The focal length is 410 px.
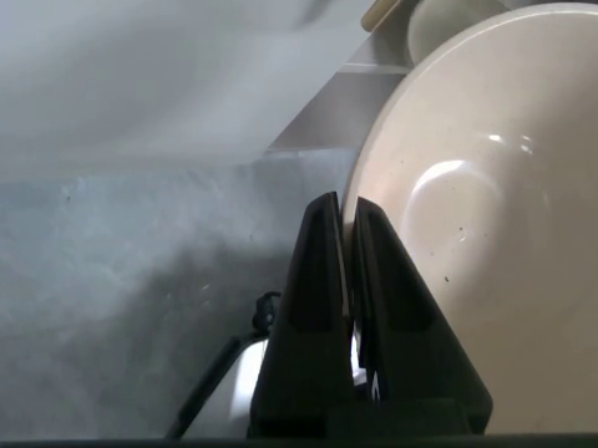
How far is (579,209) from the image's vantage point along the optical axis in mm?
157

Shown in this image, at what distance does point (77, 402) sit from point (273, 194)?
0.473 metres

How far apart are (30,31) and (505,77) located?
0.238m

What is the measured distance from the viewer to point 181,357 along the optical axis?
0.702 meters

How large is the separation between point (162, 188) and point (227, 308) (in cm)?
23.9

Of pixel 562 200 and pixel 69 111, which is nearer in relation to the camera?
pixel 562 200

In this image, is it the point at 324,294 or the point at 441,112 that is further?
the point at 441,112

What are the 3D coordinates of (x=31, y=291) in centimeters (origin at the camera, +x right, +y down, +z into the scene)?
(-40.8, 10.4, 62.9)

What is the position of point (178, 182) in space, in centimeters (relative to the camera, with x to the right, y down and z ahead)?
(-21.0, -7.3, 72.2)

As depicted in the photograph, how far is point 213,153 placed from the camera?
0.577m

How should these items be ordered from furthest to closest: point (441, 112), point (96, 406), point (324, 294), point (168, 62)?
point (96, 406) → point (168, 62) → point (441, 112) → point (324, 294)

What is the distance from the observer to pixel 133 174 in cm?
69.5

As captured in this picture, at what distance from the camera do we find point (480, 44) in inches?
4.49

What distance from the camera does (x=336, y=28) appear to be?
282mm

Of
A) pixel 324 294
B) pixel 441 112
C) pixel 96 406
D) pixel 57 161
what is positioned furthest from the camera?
pixel 96 406

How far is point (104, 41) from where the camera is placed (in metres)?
0.246

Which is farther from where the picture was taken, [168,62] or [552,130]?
[168,62]

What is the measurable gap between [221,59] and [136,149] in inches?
9.43

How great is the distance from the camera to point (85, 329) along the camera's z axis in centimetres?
65.2

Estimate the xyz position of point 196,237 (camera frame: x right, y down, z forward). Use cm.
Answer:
(-18.1, 2.3, 72.5)

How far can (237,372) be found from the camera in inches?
19.86

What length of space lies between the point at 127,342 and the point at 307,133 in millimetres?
456

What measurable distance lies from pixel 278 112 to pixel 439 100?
1.099 feet
